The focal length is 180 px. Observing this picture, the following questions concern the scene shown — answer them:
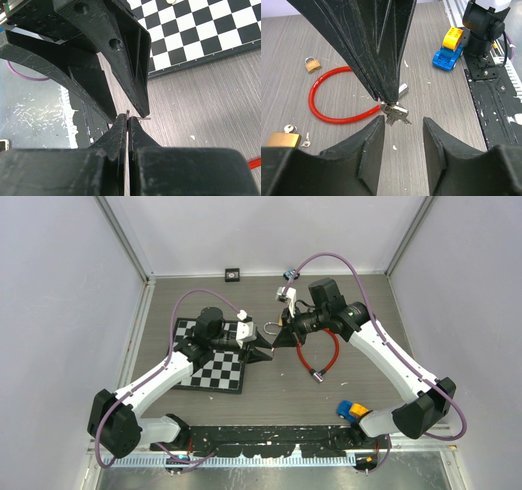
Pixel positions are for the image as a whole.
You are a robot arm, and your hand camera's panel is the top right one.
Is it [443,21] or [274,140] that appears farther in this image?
[443,21]

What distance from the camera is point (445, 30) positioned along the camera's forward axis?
0.538m

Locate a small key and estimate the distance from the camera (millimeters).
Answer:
(306, 141), 410 millimeters

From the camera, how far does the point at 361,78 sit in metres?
0.116

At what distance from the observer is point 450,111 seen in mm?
399

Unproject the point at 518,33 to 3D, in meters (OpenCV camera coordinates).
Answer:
(0.381, -0.196, 0.495)

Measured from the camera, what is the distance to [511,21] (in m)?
0.523

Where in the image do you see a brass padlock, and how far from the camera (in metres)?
[284,139], 0.402 metres

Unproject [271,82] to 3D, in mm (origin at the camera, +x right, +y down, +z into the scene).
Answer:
(-331, -42, 514)

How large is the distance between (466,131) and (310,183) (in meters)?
0.380

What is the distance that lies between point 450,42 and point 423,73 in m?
0.102

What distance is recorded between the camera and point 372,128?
0.376ft

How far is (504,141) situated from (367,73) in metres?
0.363

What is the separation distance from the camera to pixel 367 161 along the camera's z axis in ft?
0.279

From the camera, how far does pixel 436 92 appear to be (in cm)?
42.9

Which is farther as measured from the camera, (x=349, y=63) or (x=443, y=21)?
(x=443, y=21)

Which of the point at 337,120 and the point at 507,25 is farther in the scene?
the point at 507,25

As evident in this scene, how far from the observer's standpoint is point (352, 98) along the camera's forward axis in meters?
0.453

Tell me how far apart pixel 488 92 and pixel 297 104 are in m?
0.476
